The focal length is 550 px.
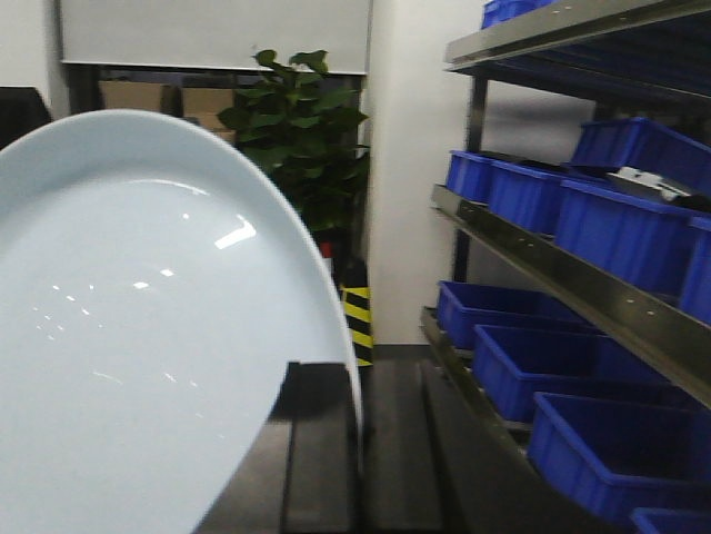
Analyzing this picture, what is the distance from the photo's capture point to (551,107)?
7.635 ft

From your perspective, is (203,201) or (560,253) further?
(560,253)

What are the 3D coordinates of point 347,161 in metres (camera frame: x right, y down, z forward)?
(-0.046, -0.436, 2.750)

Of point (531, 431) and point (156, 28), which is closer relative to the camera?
point (531, 431)

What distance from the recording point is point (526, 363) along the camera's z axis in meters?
1.796

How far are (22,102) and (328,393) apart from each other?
6.379 feet

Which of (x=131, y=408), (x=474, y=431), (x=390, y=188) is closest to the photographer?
(x=474, y=431)

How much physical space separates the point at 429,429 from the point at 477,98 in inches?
83.64

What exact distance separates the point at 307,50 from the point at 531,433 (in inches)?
87.84

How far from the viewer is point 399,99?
229.3 centimetres

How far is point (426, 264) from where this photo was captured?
2420mm

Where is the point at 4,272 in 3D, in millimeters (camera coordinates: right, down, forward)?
(-133, 9, 211)

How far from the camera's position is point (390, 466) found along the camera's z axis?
3.21 inches

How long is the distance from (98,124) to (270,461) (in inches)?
5.67

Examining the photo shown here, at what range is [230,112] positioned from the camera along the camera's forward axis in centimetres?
251.7

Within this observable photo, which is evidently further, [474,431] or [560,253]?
[560,253]

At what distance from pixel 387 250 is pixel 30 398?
7.387ft

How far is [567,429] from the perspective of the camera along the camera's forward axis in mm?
1280

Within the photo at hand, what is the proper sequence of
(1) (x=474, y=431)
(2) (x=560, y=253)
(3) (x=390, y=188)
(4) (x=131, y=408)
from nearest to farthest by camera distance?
(1) (x=474, y=431)
(4) (x=131, y=408)
(2) (x=560, y=253)
(3) (x=390, y=188)

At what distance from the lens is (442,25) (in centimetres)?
223.0

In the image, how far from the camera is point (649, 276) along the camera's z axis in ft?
3.369

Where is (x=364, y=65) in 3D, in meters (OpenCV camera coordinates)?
(0.045, -0.975, 2.926)

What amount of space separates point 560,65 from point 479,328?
823 mm
